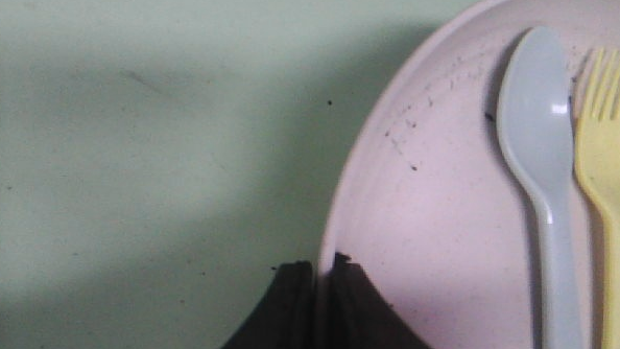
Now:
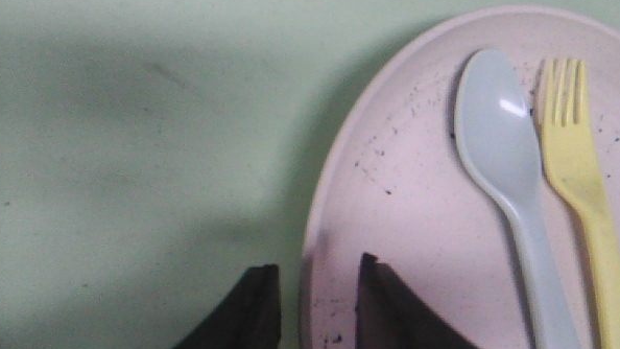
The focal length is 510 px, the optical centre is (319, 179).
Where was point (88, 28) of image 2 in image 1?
[69, 43]
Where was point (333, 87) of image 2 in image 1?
[285, 85]
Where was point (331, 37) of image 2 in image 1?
[282, 42]
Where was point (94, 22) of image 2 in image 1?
[74, 38]
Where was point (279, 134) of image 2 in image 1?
[238, 127]
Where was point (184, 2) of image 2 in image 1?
[151, 18]
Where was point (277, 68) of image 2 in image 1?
[234, 71]
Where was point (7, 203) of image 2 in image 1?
[7, 191]
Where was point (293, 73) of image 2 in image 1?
[249, 74]
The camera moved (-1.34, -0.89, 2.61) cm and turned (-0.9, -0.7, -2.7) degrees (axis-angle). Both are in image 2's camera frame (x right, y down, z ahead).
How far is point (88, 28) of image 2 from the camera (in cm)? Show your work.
In image 1: (69, 43)
Lens distortion: small
Without the rotation = (69, 43) rotated by (0.9, 0.7, 2.7) degrees = (82, 24)
Parallax in x = 82 - 88 = -6 px, too small to triangulate
Depth ≈ 14.2 cm
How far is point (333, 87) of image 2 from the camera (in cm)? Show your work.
In image 1: (285, 85)
Lens distortion: small
Without the rotation = (285, 85) rotated by (0.9, 0.7, 2.7) degrees = (296, 75)
Parallax in x = 296 - 333 = -37 px
Pixels from centre = 296 - 319 = -23 px
Depth = (focal length · move right - pixels from centre · move ahead) / parallax = (510 · (-1.34) - (-23) · 2.61) / (-37) = (-683.4 - (-60.03)) / (-37) = -623.37 / (-37) = 16.8 cm
